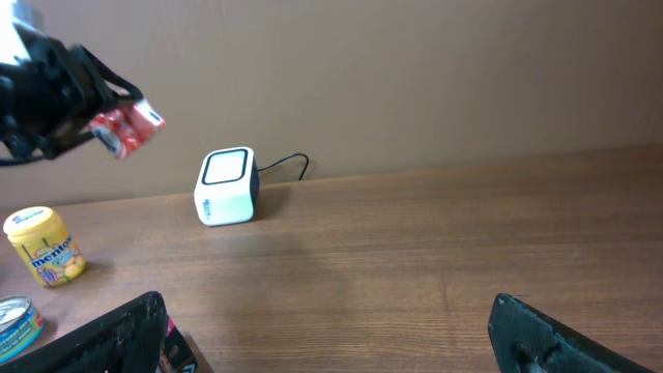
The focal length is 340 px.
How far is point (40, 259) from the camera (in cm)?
43.0
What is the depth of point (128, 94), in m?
0.35
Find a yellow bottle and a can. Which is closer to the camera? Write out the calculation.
Yellow bottle: at (35, 228), depth ≈ 41.9 cm
Can: at (22, 321), depth ≈ 35.4 cm
Comparison: 35.4 < 41.9
Closer: can
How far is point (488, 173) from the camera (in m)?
0.56
